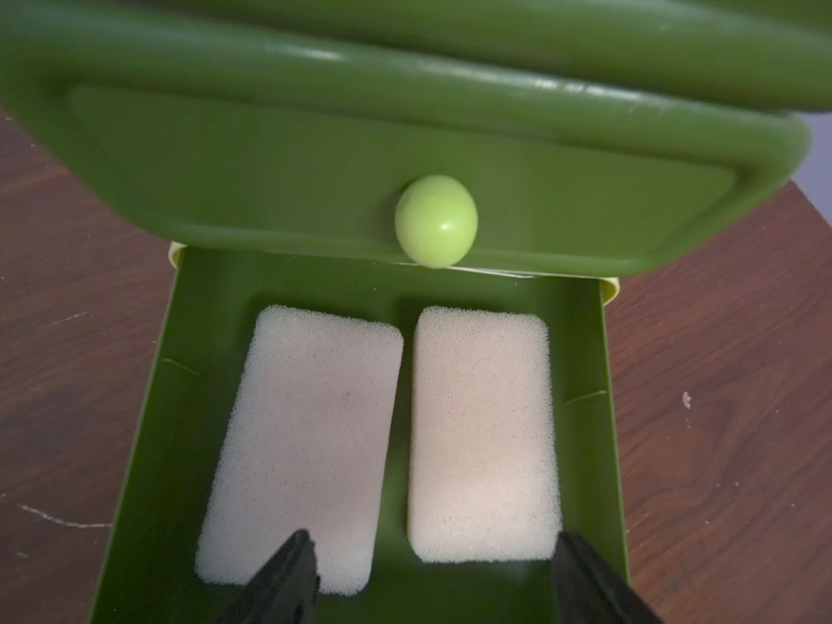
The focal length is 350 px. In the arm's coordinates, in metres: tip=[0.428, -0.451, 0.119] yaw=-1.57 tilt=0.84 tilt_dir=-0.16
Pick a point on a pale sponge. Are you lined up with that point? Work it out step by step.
Pale sponge: at (307, 447)
Where the gripper would land if lowered vertically: (405, 512)
Error right in the picture ≈ -0.044 m
Error up in the picture ≈ 0.026 m
Picture right, in the arm's axes = (cos(yaw), sin(yaw)) = (cos(-1.57), sin(-1.57)) = (0.001, -1.000)
Picture up, in the arm's axes = (-sin(yaw), cos(yaw)) = (1.000, 0.001)
Move = error right × picture right + error up × picture up = -0.044 × (0.001, -1.000) + 0.026 × (1.000, 0.001) = (0.026, 0.044) m
Goal = tip + move = (0.428, -0.451) + (0.026, 0.044) = (0.454, -0.407) m
Distance to move = √(0.026² + 0.044²) = 0.051 m
Lined up (within 0.02 m)? 0.051 ≥ 0.02, so no
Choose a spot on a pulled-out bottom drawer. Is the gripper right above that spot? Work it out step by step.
Pulled-out bottom drawer: at (589, 345)
Where the gripper would land if lowered vertically: (405, 512)
Error right in the picture ≈ 0.090 m
Error up in the picture ≈ 0.073 m
Picture right, in the arm's axes = (cos(yaw), sin(yaw)) = (cos(-1.57), sin(-1.57)) = (0.001, -1.000)
Picture up, in the arm's axes = (-sin(yaw), cos(yaw)) = (1.000, 0.001)
Move = error right × picture right + error up × picture up = 0.090 × (0.001, -1.000) + 0.073 × (1.000, 0.001) = (0.073, -0.090) m
Goal = tip + move = (0.428, -0.451) + (0.073, -0.090) = (0.501, -0.541) m
Distance to move = √(0.073² + (-0.090)²) = 0.116 m
Lined up (within 0.02 m)? 0.116 ≥ 0.02, so no
